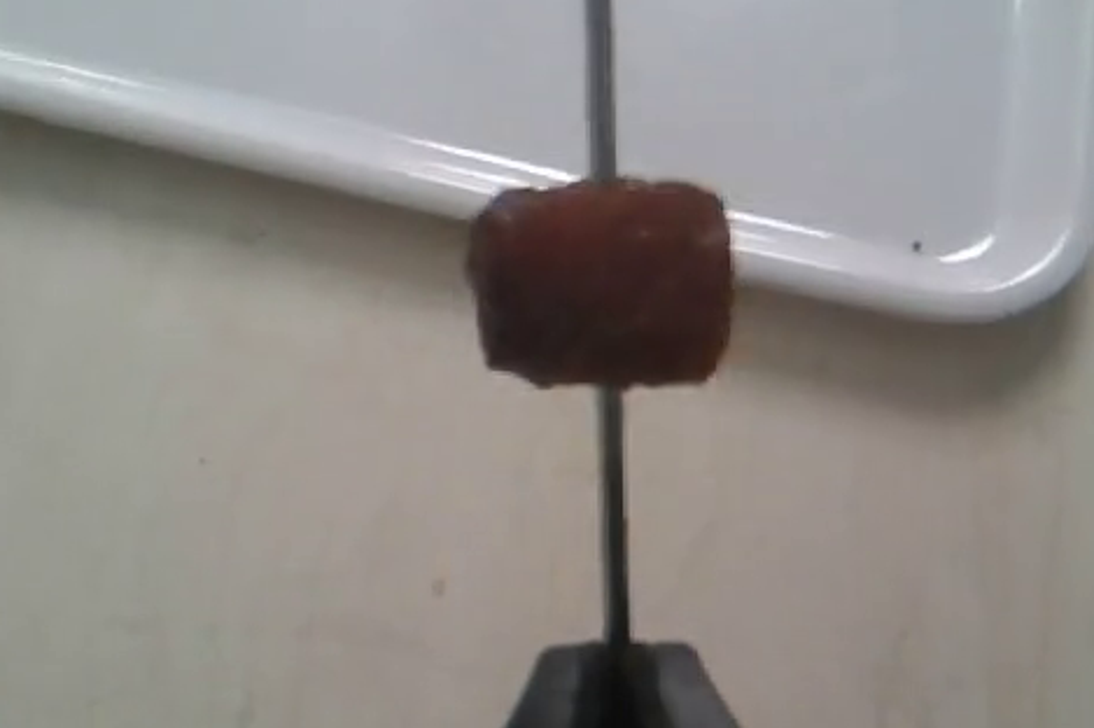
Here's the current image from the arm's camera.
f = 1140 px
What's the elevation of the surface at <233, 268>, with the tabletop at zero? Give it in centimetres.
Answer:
0.0 cm.
